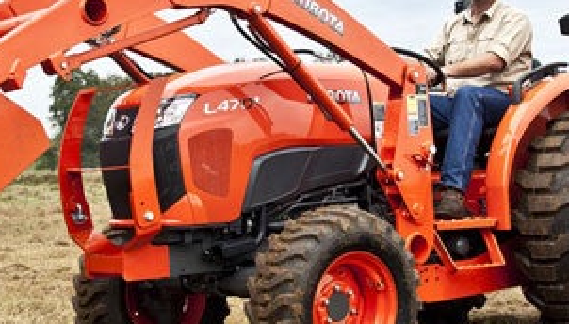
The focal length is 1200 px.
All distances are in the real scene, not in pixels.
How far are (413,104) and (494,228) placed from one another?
82 centimetres

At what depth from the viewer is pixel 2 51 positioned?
4.60 meters

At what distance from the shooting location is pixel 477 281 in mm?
6476

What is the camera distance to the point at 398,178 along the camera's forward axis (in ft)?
20.3

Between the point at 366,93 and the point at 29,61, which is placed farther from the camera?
the point at 366,93

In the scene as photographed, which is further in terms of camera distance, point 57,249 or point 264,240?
point 57,249

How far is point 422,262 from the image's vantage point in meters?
6.25

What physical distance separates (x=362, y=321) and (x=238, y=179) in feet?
2.97

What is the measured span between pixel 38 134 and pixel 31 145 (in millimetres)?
53

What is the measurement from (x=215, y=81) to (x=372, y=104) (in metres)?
0.98

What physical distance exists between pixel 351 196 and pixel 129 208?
1221 millimetres

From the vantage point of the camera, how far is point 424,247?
6255 mm

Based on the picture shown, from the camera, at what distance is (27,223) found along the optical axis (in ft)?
58.7

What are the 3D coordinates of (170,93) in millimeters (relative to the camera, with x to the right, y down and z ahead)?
(-561, -338, 5890)

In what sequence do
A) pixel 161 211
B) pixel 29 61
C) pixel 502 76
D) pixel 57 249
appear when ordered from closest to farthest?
1. pixel 29 61
2. pixel 161 211
3. pixel 502 76
4. pixel 57 249

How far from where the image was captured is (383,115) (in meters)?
6.41

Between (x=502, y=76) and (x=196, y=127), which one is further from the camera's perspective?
(x=502, y=76)

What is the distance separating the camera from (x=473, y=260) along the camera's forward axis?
660cm

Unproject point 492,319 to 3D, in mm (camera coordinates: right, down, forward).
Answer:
(1346, 1018, 7848)

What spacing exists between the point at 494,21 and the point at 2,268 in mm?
6957

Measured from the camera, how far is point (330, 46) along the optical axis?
5958 millimetres

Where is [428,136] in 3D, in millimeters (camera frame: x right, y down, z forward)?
(755, -134, 6341)

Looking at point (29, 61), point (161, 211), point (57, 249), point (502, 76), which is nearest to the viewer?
point (29, 61)
